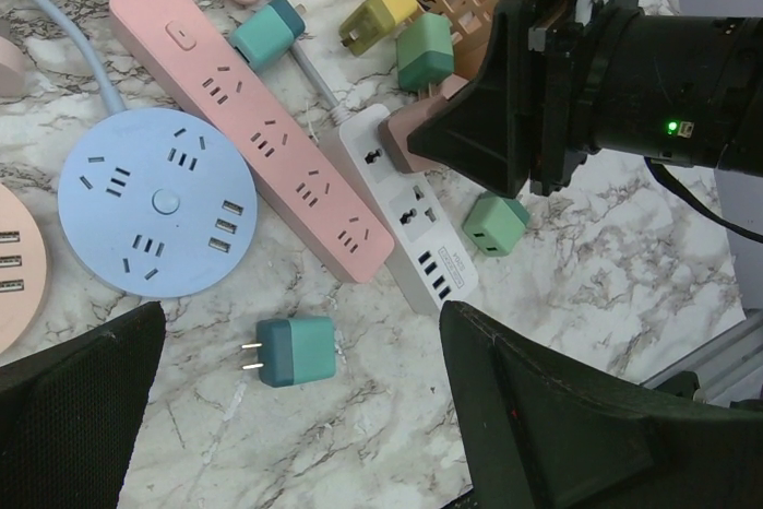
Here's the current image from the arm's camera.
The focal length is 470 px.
Q1. in this photo, which way does the teal plug seen at [261, 39] have to slide to end up at the white power strip seen at [431, 265]: right or left?
A1. right

Q2. To get to the pink power strip seen at [165, 31], must the white power strip seen at [431, 265] move right or left in the picture?
A2. left

Q3. If the robot picked up the white power strip seen at [431, 265], which way would it have to carry it in the image to reach the teal plug seen at [261, 39], down or up?
A3. up

Q4. In the camera image, is the white power strip seen at [431, 265] up or down from the pink power strip seen at [165, 31]?
A4. down

Q5. Is the width of the teal plug seen at [261, 39] smaller than 0.06 m? (Y/N)
A5. Y

